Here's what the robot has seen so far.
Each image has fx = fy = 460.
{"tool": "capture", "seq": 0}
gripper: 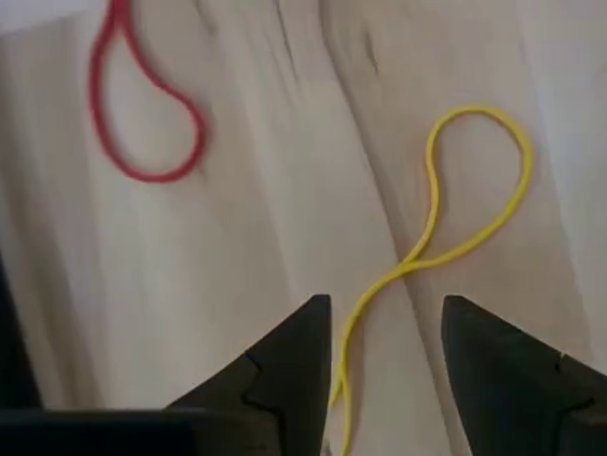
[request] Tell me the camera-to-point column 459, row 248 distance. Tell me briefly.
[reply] Roughly 140 millimetres from the viewpoint.
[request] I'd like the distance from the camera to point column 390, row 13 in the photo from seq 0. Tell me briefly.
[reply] Maybe 140 millimetres.
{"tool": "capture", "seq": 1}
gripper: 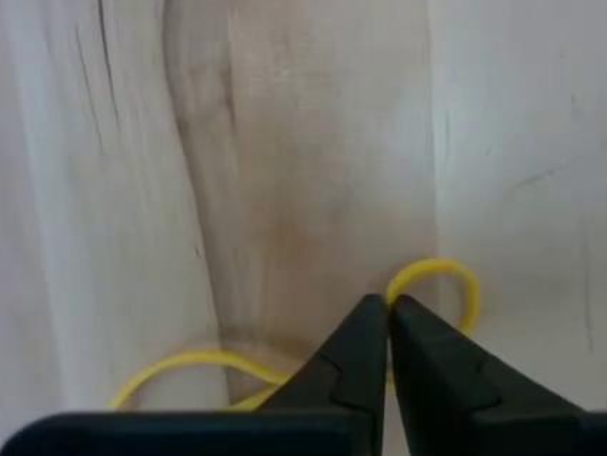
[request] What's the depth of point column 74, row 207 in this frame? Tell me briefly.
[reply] Close to 99 millimetres.
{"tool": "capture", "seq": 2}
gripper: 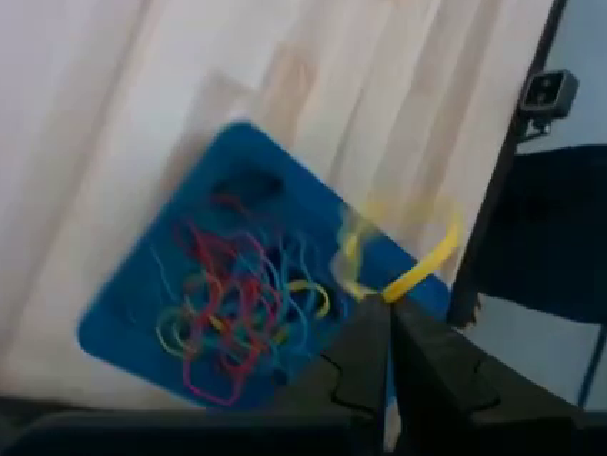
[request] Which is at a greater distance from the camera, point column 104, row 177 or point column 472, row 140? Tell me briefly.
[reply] It would be point column 472, row 140.
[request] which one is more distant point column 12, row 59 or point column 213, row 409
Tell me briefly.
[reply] Point column 213, row 409, I'd say.
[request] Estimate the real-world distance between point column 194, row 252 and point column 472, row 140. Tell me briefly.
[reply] approx 309 millimetres
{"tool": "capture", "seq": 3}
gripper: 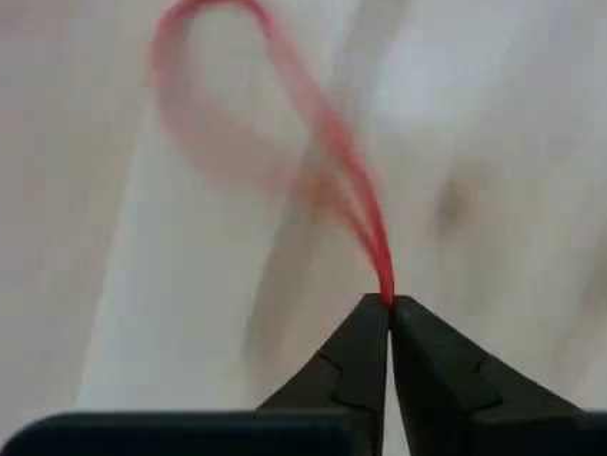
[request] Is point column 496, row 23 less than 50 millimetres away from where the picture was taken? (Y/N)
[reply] N.
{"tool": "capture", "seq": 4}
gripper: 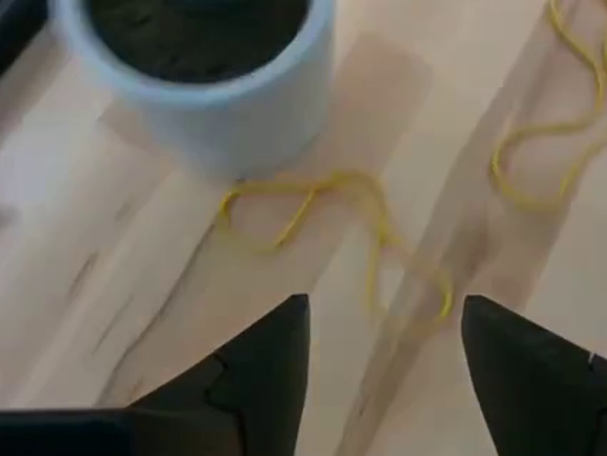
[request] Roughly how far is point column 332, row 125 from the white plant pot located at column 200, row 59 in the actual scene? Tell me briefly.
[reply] Close to 83 millimetres.
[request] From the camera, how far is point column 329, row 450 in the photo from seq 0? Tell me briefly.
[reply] Somewhere near 151 millimetres.
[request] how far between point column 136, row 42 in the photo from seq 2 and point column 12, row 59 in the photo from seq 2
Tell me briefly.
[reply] ~80 millimetres
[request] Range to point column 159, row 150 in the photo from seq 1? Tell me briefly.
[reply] 98 millimetres, roughly.
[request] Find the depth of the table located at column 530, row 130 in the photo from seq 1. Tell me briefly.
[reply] 98 millimetres from the camera.
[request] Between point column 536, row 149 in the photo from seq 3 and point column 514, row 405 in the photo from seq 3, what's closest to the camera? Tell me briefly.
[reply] The closer one is point column 514, row 405 in the photo from seq 3.
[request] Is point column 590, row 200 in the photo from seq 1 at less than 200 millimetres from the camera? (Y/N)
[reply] Y.
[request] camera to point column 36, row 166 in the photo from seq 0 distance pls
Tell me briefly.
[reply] 166 millimetres, roughly.
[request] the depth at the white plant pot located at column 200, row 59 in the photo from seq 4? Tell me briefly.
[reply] Looks like 161 millimetres.
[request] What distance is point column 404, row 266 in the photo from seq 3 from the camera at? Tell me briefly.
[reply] 139 millimetres.
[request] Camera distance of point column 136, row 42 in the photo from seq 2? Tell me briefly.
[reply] I'd say 354 millimetres.
